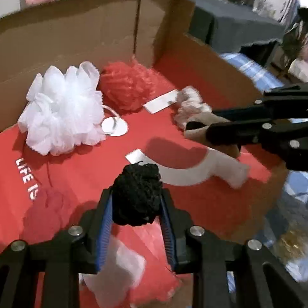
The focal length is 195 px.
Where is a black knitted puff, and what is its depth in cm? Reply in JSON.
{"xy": [137, 195], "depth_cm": 10.5}
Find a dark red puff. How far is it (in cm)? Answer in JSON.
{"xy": [46, 211], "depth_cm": 14.2}
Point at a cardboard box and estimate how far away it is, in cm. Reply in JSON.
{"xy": [58, 52], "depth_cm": 19.4}
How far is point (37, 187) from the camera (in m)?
0.182
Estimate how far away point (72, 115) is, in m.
0.173
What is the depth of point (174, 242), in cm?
7.4
